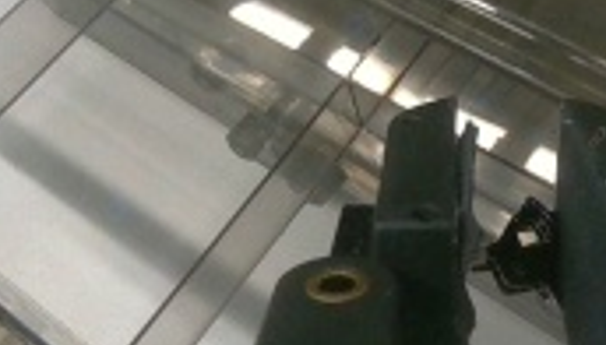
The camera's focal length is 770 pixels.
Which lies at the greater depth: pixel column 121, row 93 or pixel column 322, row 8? pixel column 121, row 93
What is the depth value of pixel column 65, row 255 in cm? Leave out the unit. 24.0
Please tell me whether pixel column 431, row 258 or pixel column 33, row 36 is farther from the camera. pixel column 33, row 36
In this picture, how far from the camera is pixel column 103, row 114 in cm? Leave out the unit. 26.3
